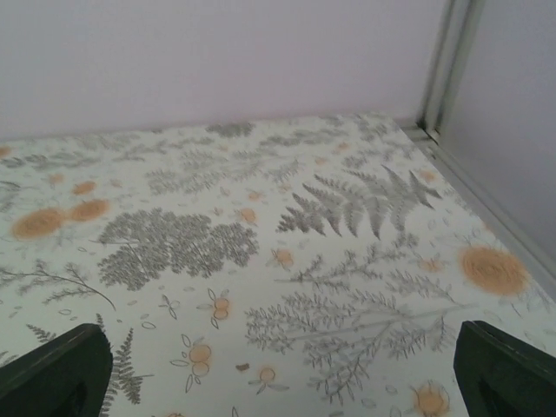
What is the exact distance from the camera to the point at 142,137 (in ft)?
1.415

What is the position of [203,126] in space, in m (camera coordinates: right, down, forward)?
(-0.090, -0.100, 0.454)

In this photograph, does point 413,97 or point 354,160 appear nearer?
point 354,160

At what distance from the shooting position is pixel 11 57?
0.379 meters

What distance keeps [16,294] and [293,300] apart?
19.3 cm

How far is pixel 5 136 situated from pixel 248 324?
386mm

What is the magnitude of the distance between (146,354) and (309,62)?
355mm

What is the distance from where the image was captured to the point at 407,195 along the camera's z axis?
343 mm

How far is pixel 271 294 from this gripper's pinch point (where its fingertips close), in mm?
163

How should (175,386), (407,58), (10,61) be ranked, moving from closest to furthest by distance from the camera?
(175,386), (10,61), (407,58)

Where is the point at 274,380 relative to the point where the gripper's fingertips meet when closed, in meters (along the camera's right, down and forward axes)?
(-0.004, 0.062, 0.113)

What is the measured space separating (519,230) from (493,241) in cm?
5.1

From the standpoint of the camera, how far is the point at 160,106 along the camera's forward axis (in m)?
0.438

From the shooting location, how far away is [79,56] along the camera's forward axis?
15.32 inches

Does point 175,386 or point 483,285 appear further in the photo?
point 483,285

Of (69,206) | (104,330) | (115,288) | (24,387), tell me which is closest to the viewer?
(24,387)

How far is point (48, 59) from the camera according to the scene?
38.6cm

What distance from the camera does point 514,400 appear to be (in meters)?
0.074

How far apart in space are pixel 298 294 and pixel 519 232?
210mm

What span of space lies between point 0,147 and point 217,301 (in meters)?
0.344

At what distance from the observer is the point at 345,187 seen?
35.4 centimetres

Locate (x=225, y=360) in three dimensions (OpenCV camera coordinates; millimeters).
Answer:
(-31, 89, 218)

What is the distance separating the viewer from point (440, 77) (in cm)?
45.8

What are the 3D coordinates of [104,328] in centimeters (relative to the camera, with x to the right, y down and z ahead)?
(-11.0, 7.6, 23.5)

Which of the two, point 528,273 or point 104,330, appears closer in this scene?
point 104,330

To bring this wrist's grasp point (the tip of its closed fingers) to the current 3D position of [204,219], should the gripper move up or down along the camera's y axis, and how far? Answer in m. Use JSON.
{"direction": "up", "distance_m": 0.025}

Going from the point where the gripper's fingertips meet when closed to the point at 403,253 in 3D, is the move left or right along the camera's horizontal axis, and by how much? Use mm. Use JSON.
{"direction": "right", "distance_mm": 94}
